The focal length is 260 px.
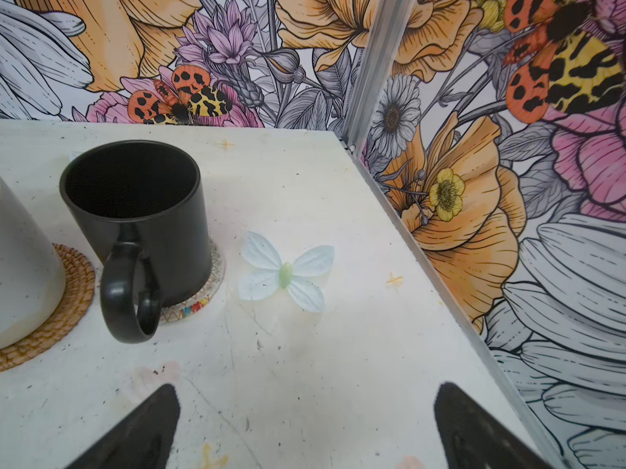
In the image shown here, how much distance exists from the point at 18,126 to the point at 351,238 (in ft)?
1.475

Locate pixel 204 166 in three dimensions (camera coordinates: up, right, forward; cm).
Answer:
(8.6, -14.9, 36.1)

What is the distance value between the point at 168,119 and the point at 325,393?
447 mm

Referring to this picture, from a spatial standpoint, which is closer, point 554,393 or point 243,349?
point 243,349

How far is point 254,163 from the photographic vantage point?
0.388m

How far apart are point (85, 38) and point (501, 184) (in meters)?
0.528

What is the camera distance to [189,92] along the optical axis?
1.369 ft

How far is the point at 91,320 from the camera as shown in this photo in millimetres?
203

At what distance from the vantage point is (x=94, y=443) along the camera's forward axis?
0.513ft

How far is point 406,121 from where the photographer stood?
0.424m

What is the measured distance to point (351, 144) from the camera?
54.2 centimetres

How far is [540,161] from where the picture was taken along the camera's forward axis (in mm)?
262

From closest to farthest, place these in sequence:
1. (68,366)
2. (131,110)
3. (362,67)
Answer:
1. (68,366)
2. (131,110)
3. (362,67)

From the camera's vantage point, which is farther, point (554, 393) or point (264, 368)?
point (554, 393)

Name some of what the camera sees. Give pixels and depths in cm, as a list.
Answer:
- tan woven round (60, 324): 19.2 cm

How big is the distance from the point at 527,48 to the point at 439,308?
0.253 m

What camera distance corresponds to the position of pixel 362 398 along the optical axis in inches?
8.19

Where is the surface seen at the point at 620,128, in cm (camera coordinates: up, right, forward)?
(7.7, 23.6, 21.3)
